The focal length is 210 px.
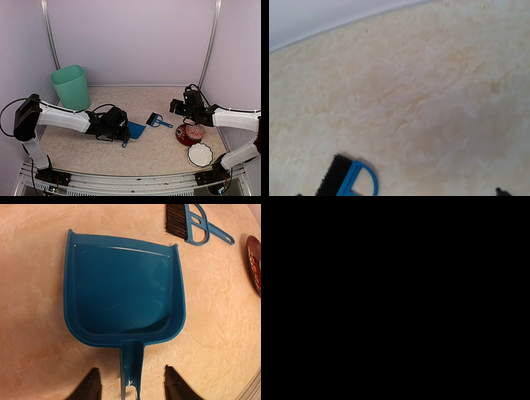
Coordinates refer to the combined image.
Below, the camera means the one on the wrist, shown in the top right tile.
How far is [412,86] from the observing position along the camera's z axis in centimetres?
31.3

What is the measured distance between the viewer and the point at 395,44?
37.0cm

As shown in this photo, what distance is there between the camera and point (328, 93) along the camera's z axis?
35.0 centimetres

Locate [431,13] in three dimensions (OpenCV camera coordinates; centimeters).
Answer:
(6.7, -16.8, 39.3)

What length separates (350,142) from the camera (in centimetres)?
29.0

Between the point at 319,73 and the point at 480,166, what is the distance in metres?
0.319

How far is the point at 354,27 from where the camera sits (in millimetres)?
432

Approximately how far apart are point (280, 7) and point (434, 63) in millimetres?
372

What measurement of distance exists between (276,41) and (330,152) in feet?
1.235

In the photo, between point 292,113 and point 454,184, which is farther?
point 292,113

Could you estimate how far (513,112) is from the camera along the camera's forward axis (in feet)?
0.823

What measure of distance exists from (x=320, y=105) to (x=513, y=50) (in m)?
0.330

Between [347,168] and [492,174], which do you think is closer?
[492,174]

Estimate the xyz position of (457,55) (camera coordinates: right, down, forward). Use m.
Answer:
(0.095, -0.068, 0.322)

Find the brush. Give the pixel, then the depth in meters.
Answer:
(346, 179), 0.257 meters

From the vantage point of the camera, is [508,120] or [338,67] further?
[338,67]

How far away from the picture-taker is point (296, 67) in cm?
41.7

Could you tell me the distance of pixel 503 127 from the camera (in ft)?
0.803
